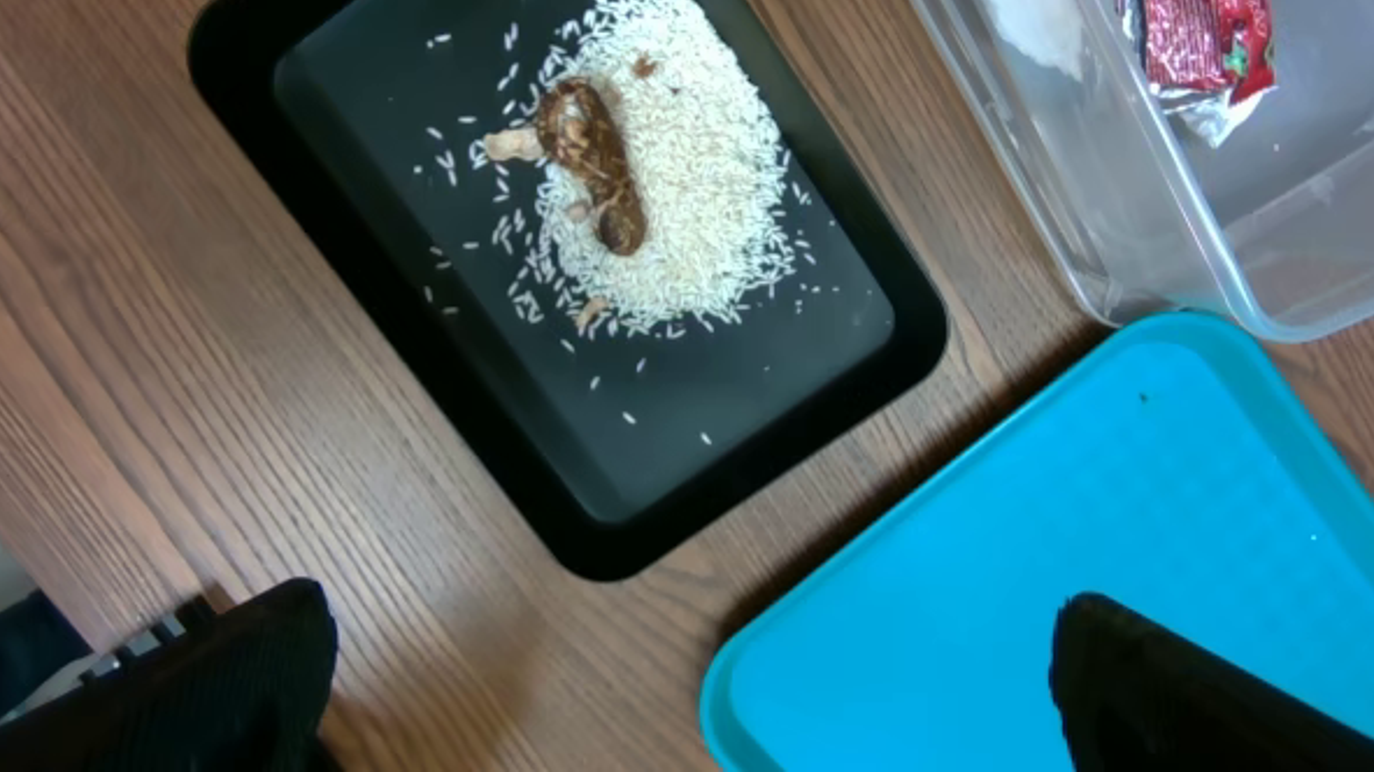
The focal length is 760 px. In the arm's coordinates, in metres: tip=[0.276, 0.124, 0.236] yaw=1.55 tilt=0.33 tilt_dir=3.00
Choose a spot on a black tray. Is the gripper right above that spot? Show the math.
Black tray: pixel (326, 84)
Going straight down, the gripper lands at: (672, 362)
Offset right in the image ≈ -0.145 m
Offset up in the image ≈ 0.117 m
Image right, in the arm's axes = (cos(yaw), sin(yaw)) = (cos(1.55), sin(1.55)) = (0.021, 1.000)
Image up, in the arm's axes = (-sin(yaw), cos(yaw)) = (-1.000, 0.021)
Move = offset right × image right + offset up × image up = -0.145 × (0.021, 1.000) + 0.117 × (-1.000, 0.021) = (-0.120, -0.143) m
Goal = tip + move = (0.276, 0.124) + (-0.120, -0.143) = (0.156, -0.019) m
Distance to move = √((-0.120)² + (-0.143)²) = 0.187 m
Lined up (within 0.02 m)? 0.187 ≥ 0.02, so no
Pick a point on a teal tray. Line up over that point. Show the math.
Teal tray: pixel (1163, 491)
Going straight down, the gripper lands at: (672, 362)
Offset right in the image ≈ 0.228 m
Offset up in the image ≈ -0.058 m
Image right, in the arm's axes = (cos(yaw), sin(yaw)) = (cos(1.55), sin(1.55)) = (0.021, 1.000)
Image up, in the arm's axes = (-sin(yaw), cos(yaw)) = (-1.000, 0.021)
Move = offset right × image right + offset up × image up = 0.228 × (0.021, 1.000) + (-0.058) × (-1.000, 0.021) = (0.063, 0.227) m
Goal = tip + move = (0.276, 0.124) + (0.063, 0.227) = (0.339, 0.351) m
Distance to move = √(0.063² + 0.227²) = 0.236 m
Lined up before the move (within 0.02 m)? 0.236 ≥ 0.02, so no
